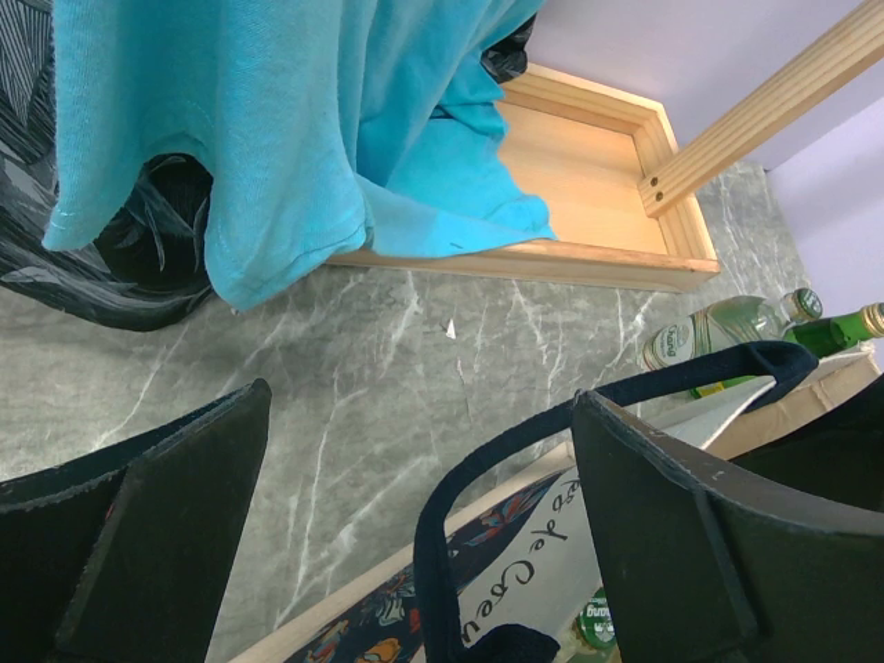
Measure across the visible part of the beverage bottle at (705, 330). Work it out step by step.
Physical span ≈ 16.0 cm
Opposite edges: (643, 345), (821, 303)
Span in pixels = sqrt((821 - 643)^2 + (345 - 303)^2) = 183 px
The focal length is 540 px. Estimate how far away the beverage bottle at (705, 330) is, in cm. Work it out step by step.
Distance from the camera = focal length * physical span / span in pixels = 540 * 16.0 / 183 = 47.2 cm
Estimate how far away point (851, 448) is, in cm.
21.0
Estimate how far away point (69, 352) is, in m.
0.340
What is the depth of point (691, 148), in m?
0.589
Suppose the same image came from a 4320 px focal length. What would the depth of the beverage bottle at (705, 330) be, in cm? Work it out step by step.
Distance from the camera = focal length * physical span / span in pixels = 4320 * 16.0 / 183 = 377.7 cm
